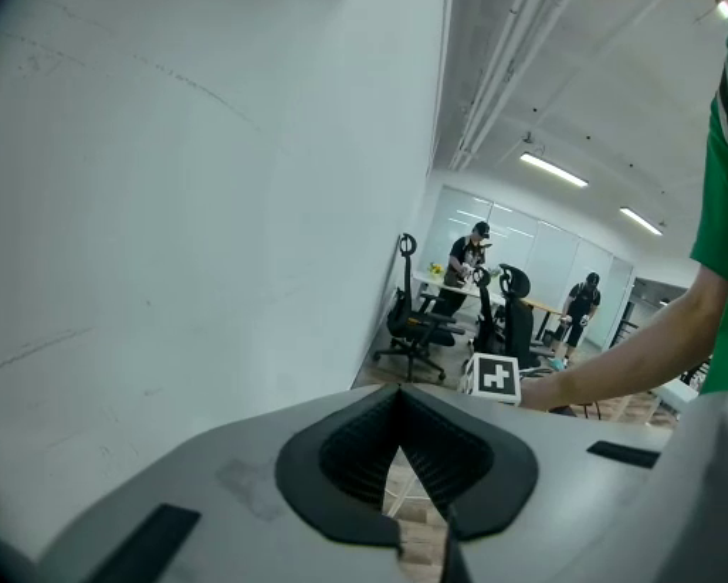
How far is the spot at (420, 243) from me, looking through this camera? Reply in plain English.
It's roughly 3.85 m from the lens.
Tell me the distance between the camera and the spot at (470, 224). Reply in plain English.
It's 3.55 m away.
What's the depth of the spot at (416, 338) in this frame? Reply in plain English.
I'd say 1.69 m.
